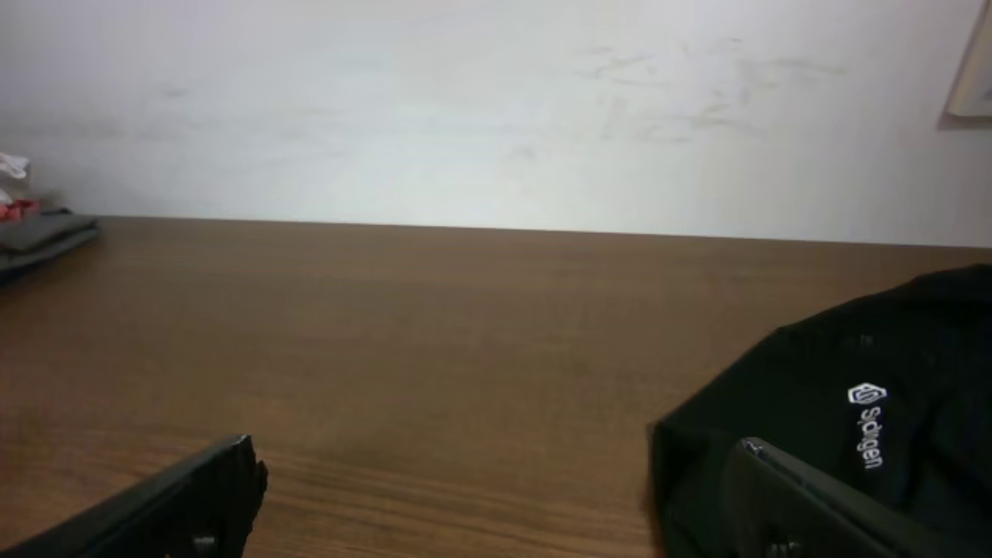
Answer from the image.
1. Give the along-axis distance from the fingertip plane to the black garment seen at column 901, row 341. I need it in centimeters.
About 24.9 cm.
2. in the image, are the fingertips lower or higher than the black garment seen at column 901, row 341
Lower.
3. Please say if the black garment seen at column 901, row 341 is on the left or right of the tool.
Right.
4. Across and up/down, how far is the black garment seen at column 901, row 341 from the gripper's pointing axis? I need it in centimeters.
30.4 cm to the right / 12.7 cm down.
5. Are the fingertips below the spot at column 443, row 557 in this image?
Nope.
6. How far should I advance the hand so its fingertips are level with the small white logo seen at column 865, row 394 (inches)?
About 8.0 in.
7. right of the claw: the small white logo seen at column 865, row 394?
Yep.
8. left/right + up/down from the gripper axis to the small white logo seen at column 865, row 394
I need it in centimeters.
25.1 cm to the right / 14.1 cm down.
